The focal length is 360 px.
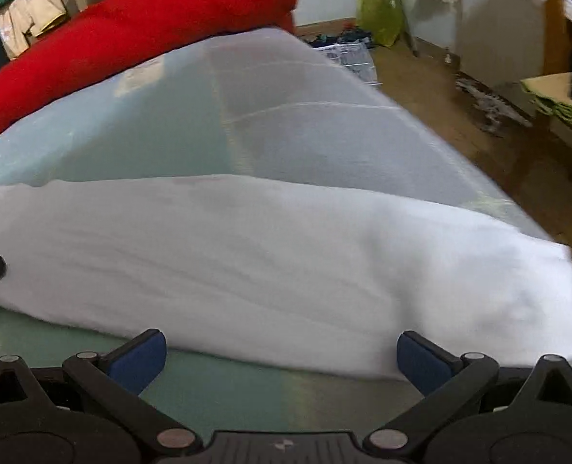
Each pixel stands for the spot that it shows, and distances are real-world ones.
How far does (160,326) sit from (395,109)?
26.6cm

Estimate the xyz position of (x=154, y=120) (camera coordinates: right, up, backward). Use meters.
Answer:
(-0.130, 0.113, -0.331)

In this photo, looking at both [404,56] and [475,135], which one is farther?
[404,56]

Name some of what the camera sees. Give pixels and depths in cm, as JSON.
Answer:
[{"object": "wooden floor", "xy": [465, 113], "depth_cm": 120.5}]

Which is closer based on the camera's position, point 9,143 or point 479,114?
point 9,143

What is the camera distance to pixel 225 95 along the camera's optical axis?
337mm

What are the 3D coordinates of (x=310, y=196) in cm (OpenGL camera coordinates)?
(1.4, 2.0, -20.5)

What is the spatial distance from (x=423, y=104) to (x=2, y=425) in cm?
148.6

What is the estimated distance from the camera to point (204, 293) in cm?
16.6

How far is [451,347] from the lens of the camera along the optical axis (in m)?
0.13

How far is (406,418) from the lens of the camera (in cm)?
6.1

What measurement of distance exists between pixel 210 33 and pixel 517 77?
3.594 ft

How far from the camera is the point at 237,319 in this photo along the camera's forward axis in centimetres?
15.5

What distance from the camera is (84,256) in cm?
19.9

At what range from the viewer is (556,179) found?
2.849 feet

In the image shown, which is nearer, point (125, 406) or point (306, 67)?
point (125, 406)

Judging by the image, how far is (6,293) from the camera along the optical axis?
18.5 centimetres

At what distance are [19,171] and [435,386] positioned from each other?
0.46 meters
